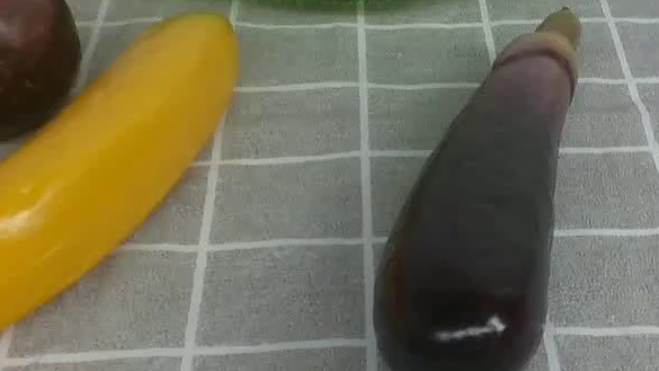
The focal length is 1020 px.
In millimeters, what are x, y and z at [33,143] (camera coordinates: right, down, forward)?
(-80, -11, 291)

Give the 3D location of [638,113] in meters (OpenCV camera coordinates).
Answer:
(0.106, -0.025, 0.344)

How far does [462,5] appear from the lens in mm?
400

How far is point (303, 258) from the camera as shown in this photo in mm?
299

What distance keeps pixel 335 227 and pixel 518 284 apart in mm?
87

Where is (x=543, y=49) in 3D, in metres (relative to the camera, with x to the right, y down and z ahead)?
(0.069, -0.044, 0.325)

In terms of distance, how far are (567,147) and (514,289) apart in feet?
0.373

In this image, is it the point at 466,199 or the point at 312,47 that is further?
the point at 312,47

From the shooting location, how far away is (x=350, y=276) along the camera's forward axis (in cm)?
29.4

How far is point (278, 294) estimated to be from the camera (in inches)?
11.41

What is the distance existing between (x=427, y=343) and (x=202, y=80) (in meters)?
0.131

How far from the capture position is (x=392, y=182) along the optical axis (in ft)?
1.063

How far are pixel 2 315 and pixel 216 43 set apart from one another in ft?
0.370

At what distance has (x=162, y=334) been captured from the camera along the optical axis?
28.1 cm

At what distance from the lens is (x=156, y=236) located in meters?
0.311

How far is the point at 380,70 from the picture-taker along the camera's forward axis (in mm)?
370

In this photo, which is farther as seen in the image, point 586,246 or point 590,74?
point 590,74

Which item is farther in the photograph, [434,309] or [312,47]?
[312,47]

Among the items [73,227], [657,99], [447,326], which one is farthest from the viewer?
[657,99]

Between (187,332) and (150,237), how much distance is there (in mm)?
41

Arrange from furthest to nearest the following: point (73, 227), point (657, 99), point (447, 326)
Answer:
point (657, 99), point (73, 227), point (447, 326)

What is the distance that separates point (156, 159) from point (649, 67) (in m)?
0.181

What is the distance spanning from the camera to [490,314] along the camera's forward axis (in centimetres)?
22.7
